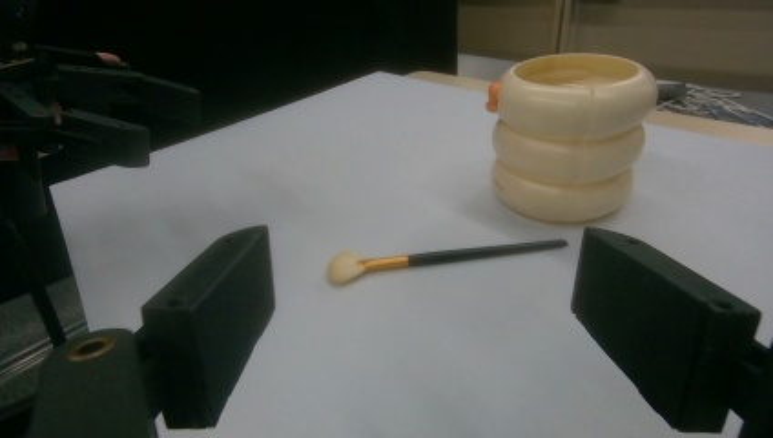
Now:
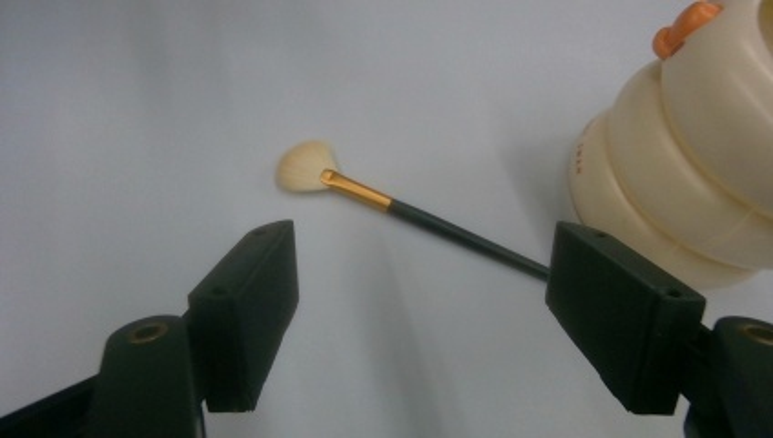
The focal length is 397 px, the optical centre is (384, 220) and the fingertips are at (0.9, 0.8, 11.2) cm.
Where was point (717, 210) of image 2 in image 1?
[570, 152]
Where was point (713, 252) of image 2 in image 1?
[592, 176]
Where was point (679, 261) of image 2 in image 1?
[584, 196]
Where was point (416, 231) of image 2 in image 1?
[434, 267]
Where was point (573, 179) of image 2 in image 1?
[501, 195]
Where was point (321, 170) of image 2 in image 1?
[355, 262]
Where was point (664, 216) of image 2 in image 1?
[553, 173]
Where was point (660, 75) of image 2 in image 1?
[502, 119]
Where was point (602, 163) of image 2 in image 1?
[511, 176]
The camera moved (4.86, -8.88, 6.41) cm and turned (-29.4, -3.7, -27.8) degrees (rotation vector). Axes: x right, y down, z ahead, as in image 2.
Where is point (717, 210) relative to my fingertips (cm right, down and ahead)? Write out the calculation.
Same point in image 1: (570, 152)
Lens distortion: small
With the camera's turn undone = (570, 152) rotated by (29.4, 3.7, 27.8) degrees = (708, 40)
Parallax in y = 40 - 210 = -170 px
Pixels from centre = 40 - 220 = -180 px
Depth = (focal length × move down - pixels from centre × move ahead) / parallax = (397 × (-8.88) - (-180) × 6.41) / (-170) = (-3525.36 - (-1153.8)) / (-170) = -2371.56 / (-170) = 14.0 cm
Right of the camera ≈ 11.9 cm
Down from the camera ≈ -0.3 cm
From the fingertips = (right, down, depth) - fingertips = (11.9, -0.3, 14.0) - (0.9, 0.8, 11.2) = (11.0, -1.1, 2.8) cm
Is that point where the fingertips would close? no
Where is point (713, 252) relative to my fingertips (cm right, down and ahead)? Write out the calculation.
Same point in image 1: (592, 176)
Lens distortion: small
With the camera's turn undone = (592, 176) rotated by (29.4, 3.7, 27.8) degrees = (707, 80)
Parallax in y = 80 - 252 = -172 px
Pixels from centre = 80 - 220 = -140 px
Depth = (focal length × move down - pixels from centre × move ahead) / parallax = (397 × (-8.88) - (-140) × 6.41) / (-172) = (-3525.36 - (-897.4)) / (-172) = -2627.96 / (-172) = 15.3 cm
Right of the camera = (x - centre x) × depth / focal length = (713 - 384) × 15.3 / 397 = 12.7 cm
Down from the camera = (y - centre y) × depth / focal length = (252 - 220) × 15.3 / 397 = 1.2 cm
From the fingertips = (right, down, depth) - fingertips = (12.7, 1.2, 15.3) - (0.9, 0.8, 11.2) = (11.8, 0.4, 4.1) cm
Is that point where the fingertips would close? no
